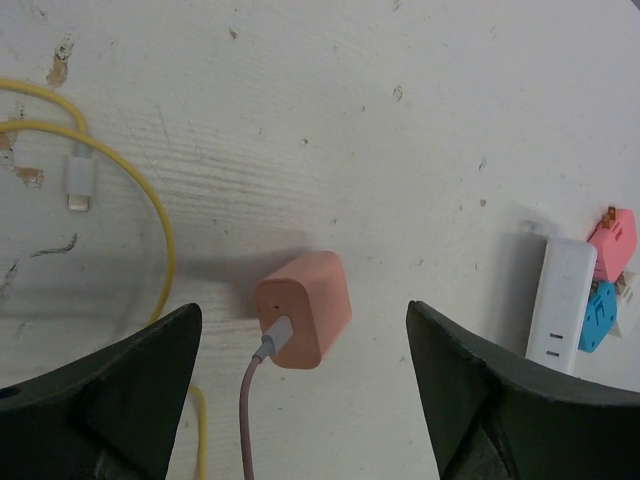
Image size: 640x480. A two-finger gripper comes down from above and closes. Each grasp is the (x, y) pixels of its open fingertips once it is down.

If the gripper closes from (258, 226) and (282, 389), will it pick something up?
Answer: Yes

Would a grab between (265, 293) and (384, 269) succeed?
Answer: No

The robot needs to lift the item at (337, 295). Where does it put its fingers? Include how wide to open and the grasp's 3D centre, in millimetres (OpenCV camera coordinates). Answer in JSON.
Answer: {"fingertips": [[203, 338], [351, 276]], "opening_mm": 79, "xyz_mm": [-20, 29, 184]}

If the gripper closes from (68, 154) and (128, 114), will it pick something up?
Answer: No

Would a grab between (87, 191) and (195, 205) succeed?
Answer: Yes

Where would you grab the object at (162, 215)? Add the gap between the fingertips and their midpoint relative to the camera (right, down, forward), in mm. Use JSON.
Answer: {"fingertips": [[111, 202], [166, 164]], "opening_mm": 26, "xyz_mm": [-76, -24, 157]}

